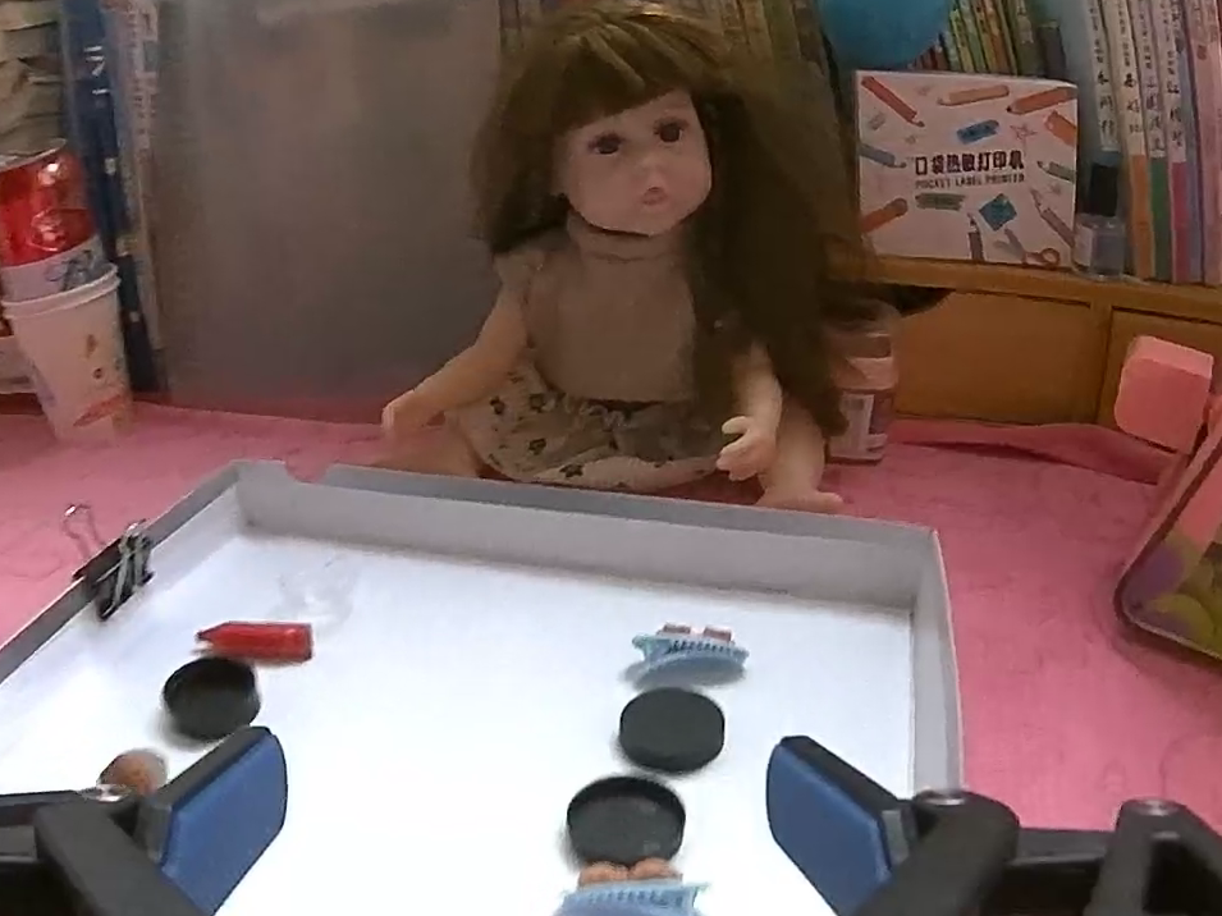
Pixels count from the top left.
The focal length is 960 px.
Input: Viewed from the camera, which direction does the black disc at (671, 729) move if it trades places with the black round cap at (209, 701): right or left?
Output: left
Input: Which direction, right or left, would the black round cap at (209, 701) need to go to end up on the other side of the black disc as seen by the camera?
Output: right
